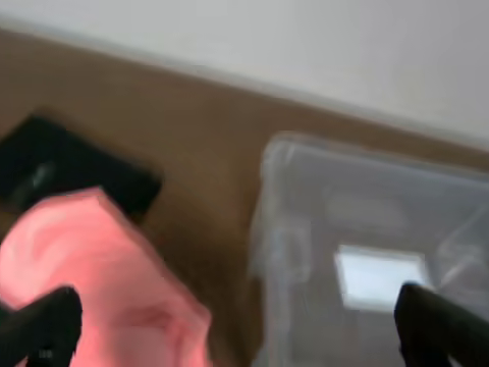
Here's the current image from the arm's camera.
Question: Depth to the pink cloth located at column 97, row 275, please. Use mm. Digits only.
Answer: 288

Question: Left/right offset of the pink cloth located at column 97, row 275 with respect to the end effector in mm? Digits only. Use signs: + is left.
Answer: +117

